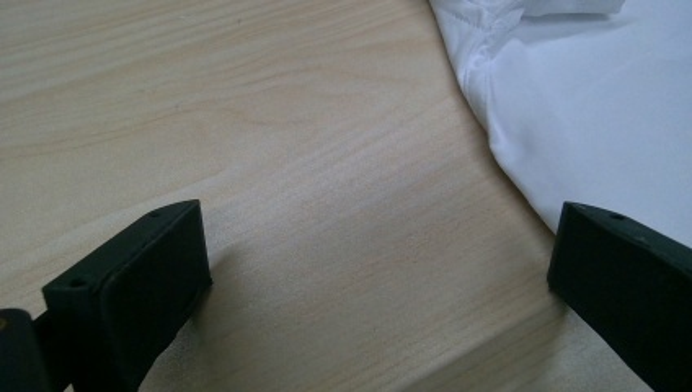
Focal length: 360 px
Q1. Which is farther from the spot the photo was taken from, the surface at (110, 41) or the surface at (325, 293)?
A1. The surface at (110, 41).

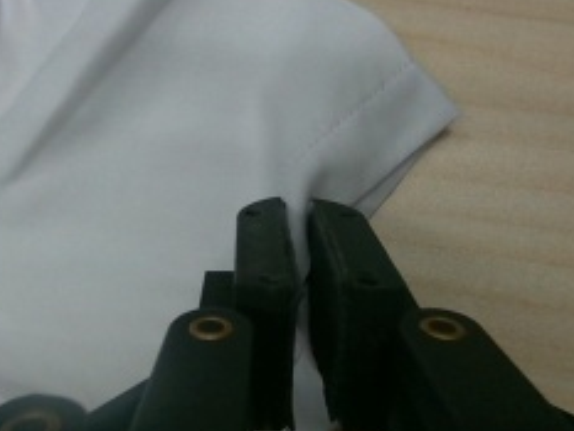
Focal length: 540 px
Q2. Which is farther from the spot the photo was taken from, the surface at (190, 279) or the surface at (119, 82)?
A2. The surface at (119, 82).

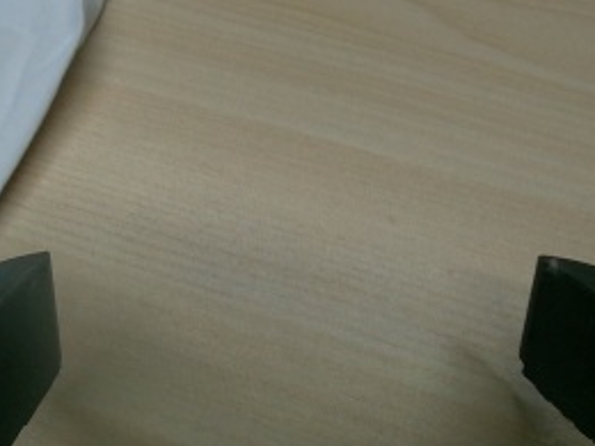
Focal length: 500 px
Q3. Which is farther from the spot the photo was taken from, the surface at (369, 392) or the surface at (502, 24)?
A3. The surface at (502, 24).

